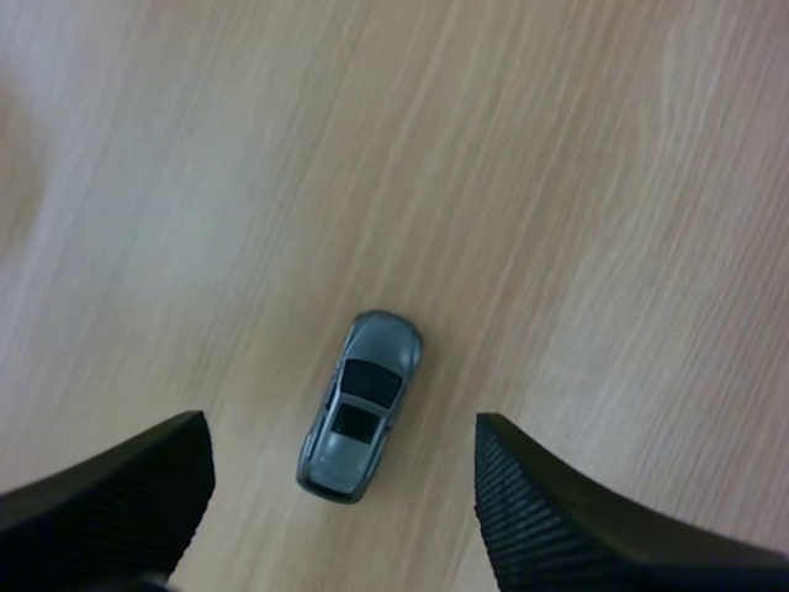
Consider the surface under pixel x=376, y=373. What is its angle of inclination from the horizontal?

11 deg

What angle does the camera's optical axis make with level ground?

88 deg

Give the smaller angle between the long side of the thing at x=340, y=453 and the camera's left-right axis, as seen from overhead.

67 deg

